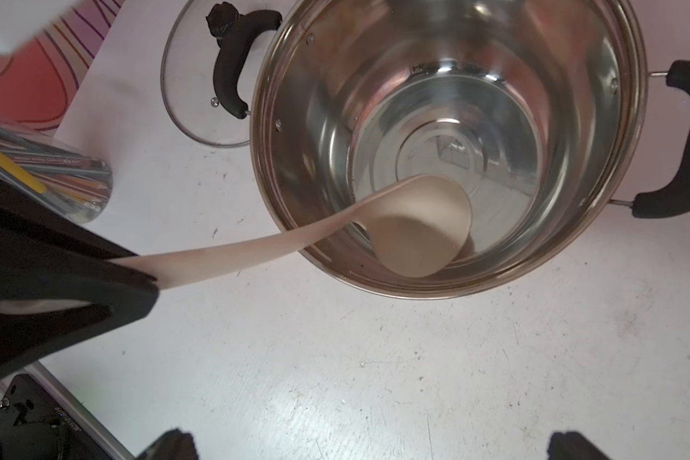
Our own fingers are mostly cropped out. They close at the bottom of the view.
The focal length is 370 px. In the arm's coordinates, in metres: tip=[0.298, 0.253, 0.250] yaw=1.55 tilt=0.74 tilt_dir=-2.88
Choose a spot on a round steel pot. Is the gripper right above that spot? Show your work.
Round steel pot: at (456, 55)
Where the gripper would land: (449, 376)
Gap right in the image: about 0.021 m
Gap up in the image: about 0.274 m
Image right, in the arm's axes = (cos(yaw), sin(yaw)) = (cos(1.55), sin(1.55)) = (0.021, 1.000)
Image up, in the arm's axes = (-sin(yaw), cos(yaw)) = (-1.000, 0.021)
Move = gap right * image right + gap up * image up = 0.021 * (0.021, 1.000) + 0.274 * (-1.000, 0.021) = (-0.274, 0.027) m
New position = tip + move = (0.298, 0.253) + (-0.274, 0.027) = (0.024, 0.280) m
Distance to move = sqrt((-0.274)^2 + 0.027^2) = 0.275 m
Lined up (within 0.02 m)? 0.275 >= 0.02, so no
